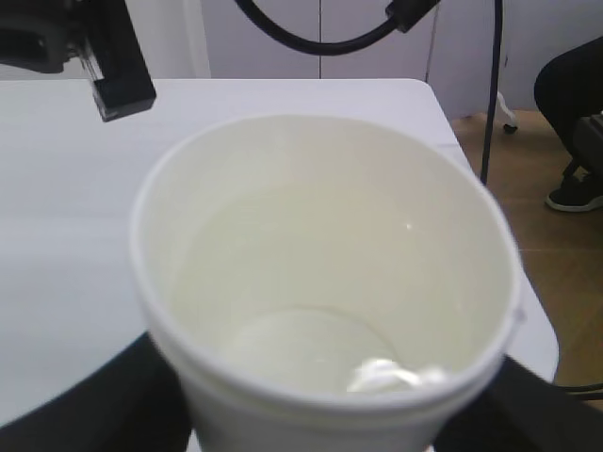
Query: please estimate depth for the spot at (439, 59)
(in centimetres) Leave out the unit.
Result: 203.8
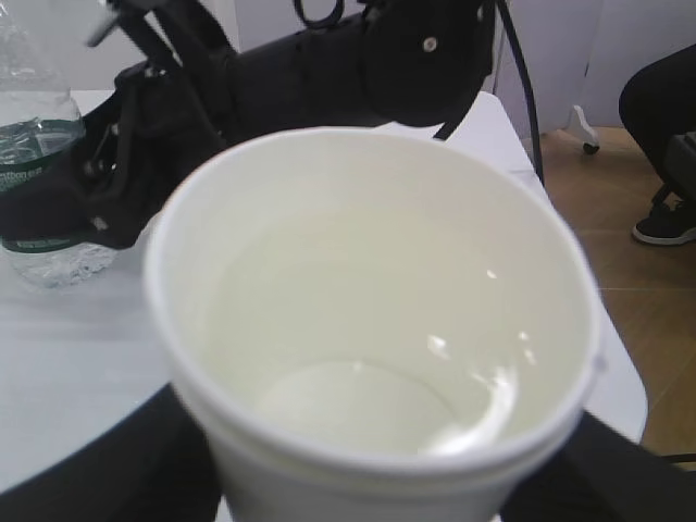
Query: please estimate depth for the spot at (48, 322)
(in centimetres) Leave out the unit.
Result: 29.3
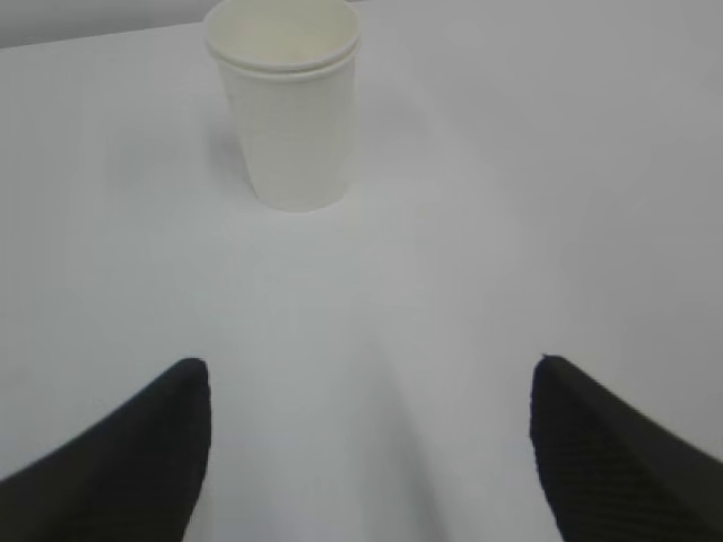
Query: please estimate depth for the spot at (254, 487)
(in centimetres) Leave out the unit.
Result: 19.1
